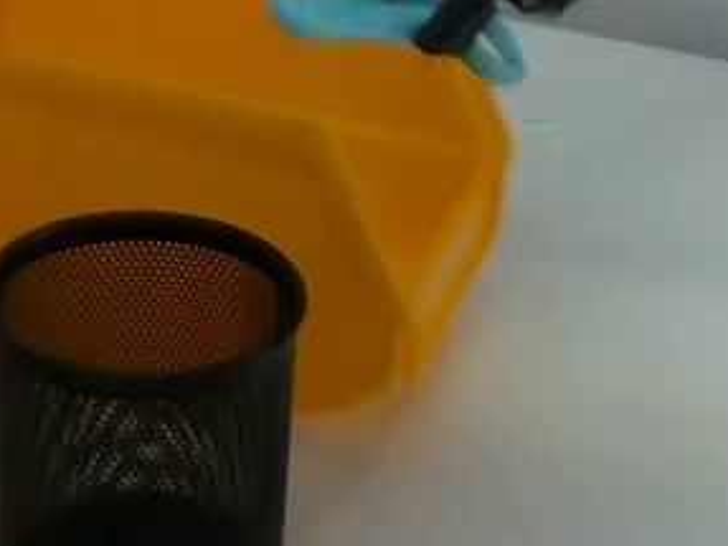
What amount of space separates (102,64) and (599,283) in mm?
217

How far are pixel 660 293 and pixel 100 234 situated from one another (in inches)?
10.93

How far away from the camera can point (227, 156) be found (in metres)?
0.468

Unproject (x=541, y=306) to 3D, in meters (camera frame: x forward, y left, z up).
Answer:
(0.606, -0.070, -0.013)

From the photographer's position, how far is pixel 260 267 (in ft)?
1.378

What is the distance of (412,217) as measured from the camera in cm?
59.7

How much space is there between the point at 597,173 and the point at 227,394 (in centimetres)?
37.8

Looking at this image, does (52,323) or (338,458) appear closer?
(52,323)

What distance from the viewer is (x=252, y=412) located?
380 mm

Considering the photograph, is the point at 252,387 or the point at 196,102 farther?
the point at 196,102

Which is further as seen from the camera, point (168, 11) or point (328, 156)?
point (168, 11)

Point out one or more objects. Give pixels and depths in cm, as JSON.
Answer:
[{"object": "trash can", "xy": [97, 44], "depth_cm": 61.1}]

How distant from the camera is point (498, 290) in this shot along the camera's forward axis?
613mm

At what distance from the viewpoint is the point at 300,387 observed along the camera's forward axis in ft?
1.666

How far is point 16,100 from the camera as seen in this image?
1.591 feet

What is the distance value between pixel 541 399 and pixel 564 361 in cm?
2.8

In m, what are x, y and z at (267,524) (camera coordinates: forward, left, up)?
(0.410, 0.026, -0.067)

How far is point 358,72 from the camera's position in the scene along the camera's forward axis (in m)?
0.585
